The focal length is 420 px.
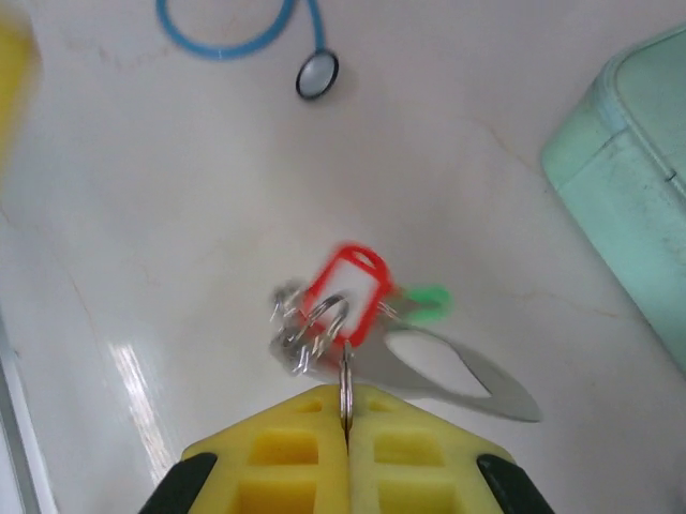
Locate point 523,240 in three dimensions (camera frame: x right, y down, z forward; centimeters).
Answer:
(14.3, -1.3, 32.8)

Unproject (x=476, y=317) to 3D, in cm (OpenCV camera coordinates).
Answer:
(9.9, 4.4, 30.8)

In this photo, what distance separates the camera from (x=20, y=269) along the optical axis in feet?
1.046

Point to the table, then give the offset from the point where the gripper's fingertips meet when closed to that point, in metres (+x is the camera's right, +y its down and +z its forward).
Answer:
[161,213], offset (-0.144, -0.068, 0.241)

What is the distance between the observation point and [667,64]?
0.270m

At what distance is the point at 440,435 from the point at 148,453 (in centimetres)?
27.2

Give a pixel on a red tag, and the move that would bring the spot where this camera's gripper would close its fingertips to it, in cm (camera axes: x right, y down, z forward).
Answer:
(351,289), offset (0.6, -1.0, 21.7)

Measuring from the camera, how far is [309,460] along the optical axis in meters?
0.071

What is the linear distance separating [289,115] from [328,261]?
0.461 feet

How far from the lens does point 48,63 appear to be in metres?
0.385

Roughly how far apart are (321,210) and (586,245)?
21.0 centimetres

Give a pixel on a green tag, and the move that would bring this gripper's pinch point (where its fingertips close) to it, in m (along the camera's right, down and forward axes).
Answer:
(428, 303), offset (0.063, 0.001, 0.217)

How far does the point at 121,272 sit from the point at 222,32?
0.798 feet

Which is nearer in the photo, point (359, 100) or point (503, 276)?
point (503, 276)

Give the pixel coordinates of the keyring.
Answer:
(346, 377)

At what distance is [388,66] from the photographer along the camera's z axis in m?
0.383

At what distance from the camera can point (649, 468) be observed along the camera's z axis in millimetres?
275

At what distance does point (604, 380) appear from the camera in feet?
0.961

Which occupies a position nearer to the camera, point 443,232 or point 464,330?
point 464,330

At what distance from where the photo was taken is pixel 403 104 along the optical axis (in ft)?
1.213

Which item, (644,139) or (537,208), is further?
(537,208)
